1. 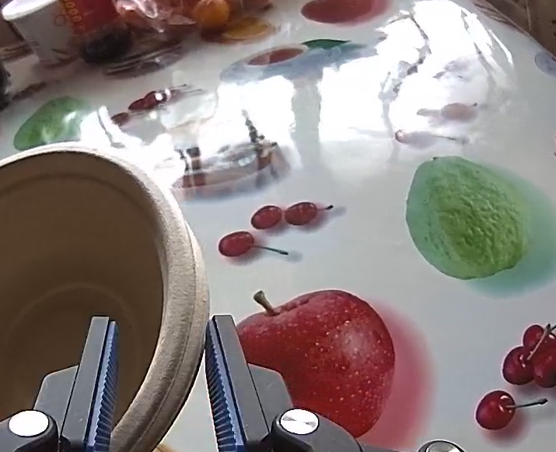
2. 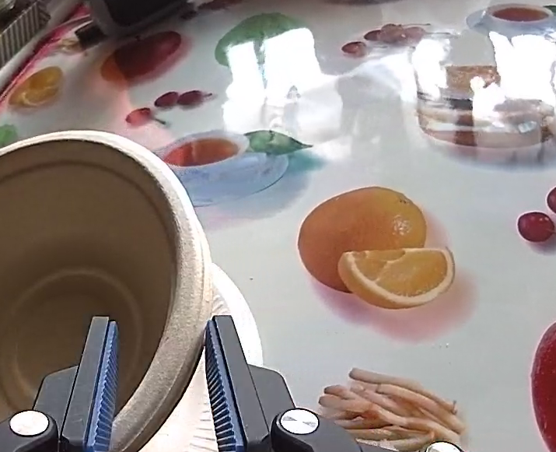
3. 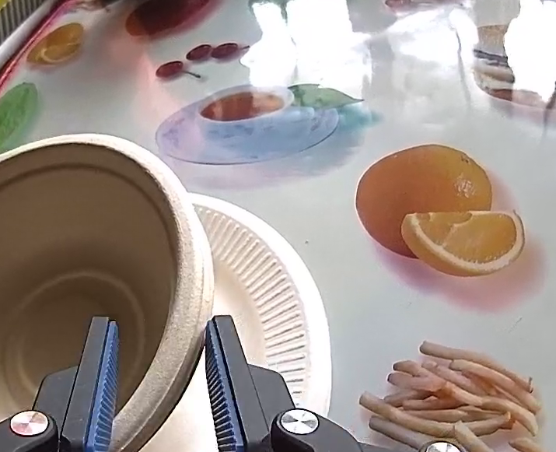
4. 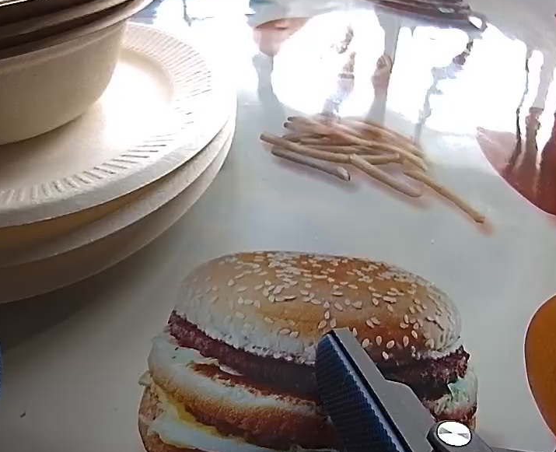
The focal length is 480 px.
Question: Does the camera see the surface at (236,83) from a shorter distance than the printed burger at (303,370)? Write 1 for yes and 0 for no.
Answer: 0

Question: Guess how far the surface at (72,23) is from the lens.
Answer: 12.0 centimeters

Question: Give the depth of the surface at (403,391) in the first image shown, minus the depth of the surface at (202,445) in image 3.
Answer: 4.8 centimeters

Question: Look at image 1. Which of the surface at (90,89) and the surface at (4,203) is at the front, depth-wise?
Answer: The surface at (4,203)

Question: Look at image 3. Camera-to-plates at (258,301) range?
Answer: 18.5 centimeters

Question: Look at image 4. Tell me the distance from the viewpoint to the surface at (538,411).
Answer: 12.3 centimeters

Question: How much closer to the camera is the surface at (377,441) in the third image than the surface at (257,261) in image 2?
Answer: 8.4 centimeters

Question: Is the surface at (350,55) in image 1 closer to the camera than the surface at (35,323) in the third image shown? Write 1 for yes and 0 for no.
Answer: 0

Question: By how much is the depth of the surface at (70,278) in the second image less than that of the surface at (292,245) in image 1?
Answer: 8.9 centimeters

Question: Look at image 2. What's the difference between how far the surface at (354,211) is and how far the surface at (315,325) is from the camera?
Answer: 3.6 centimeters

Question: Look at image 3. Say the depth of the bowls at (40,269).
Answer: 18.0 centimeters

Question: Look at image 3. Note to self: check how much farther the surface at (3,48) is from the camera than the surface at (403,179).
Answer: 25.6 centimeters

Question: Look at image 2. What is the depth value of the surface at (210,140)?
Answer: 31.1 centimeters

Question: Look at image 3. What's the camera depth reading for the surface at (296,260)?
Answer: 19.0 centimeters

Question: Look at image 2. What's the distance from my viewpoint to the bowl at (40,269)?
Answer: 18.0 centimeters

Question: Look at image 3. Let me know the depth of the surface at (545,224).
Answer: 19.1 centimeters

